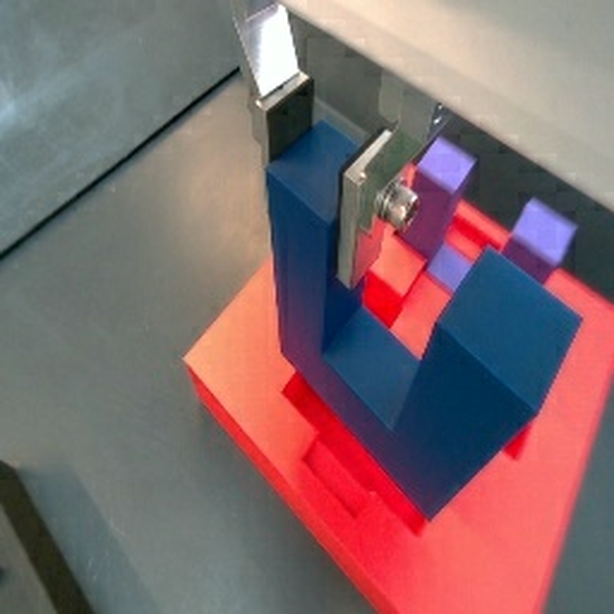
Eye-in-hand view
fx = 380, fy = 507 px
- The spot at <317, 351> is how far from the camera? Use a full sentence.
- The spot at <317, 351> appears at a camera distance of 0.179 meters.
- please estimate depth for the spot at <368, 329>
Use a full sentence.
- The spot at <368, 329> has a depth from the camera of 0.184 meters.
- Tell me how far into the scene the spot at <190, 128> sits, measured from the camera. Use a full sentence.
- The distance from the camera to the spot at <190, 128> is 0.432 meters.
- Please determine how far apart the spot at <540, 336> and the spot at <190, 128> are. Use a full sentence.
- The Euclidean distance from the spot at <540, 336> to the spot at <190, 128> measures 0.414 meters.
